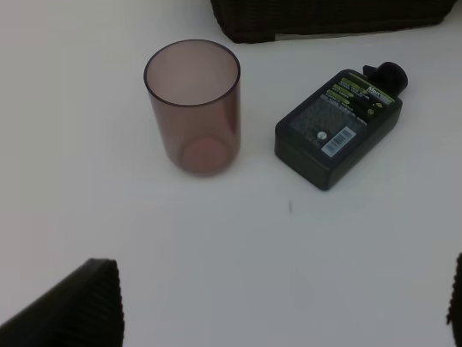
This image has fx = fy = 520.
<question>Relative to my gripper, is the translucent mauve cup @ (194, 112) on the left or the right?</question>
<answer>Left</answer>
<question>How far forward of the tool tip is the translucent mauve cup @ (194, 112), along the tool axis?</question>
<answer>24.0 cm</answer>
